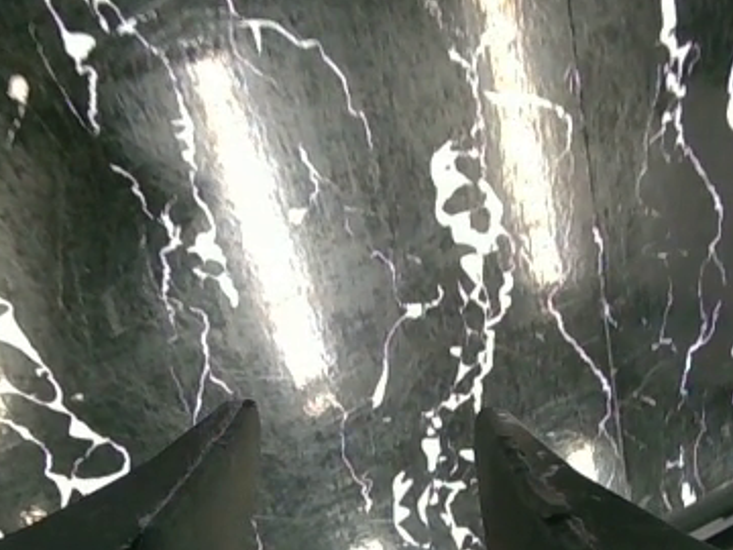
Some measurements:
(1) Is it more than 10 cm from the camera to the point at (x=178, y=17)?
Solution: Yes.
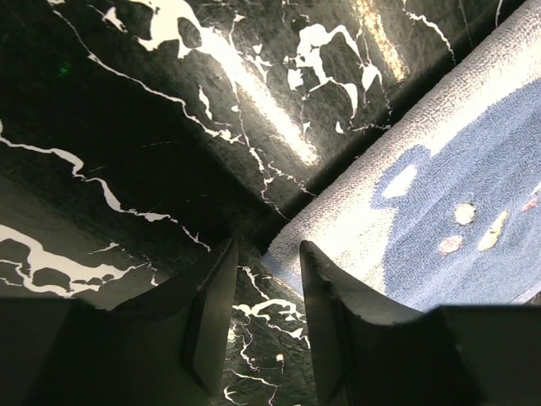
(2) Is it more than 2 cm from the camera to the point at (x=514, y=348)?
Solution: Yes.
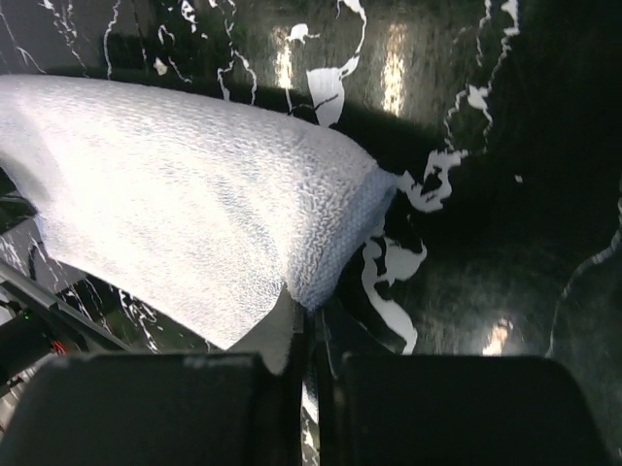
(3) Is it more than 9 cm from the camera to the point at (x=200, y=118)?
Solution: Yes.
